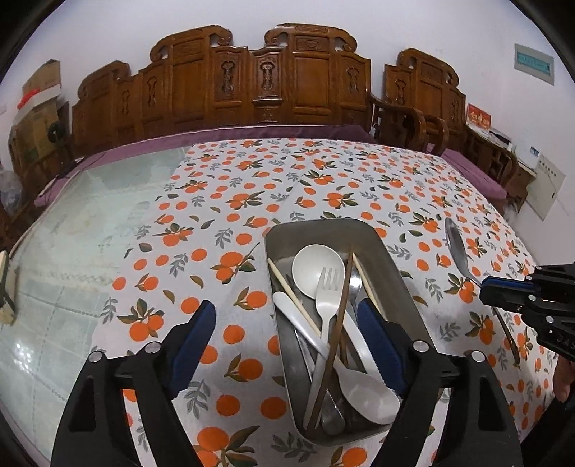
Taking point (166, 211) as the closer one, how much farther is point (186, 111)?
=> 67.5 centimeters
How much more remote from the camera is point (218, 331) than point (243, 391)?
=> 4.0 centimeters
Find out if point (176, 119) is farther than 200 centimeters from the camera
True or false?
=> false
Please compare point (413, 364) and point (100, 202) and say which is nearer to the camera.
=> point (413, 364)
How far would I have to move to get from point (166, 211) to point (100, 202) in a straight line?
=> 24.1 centimeters
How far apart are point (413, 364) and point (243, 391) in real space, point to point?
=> 15.3 centimeters
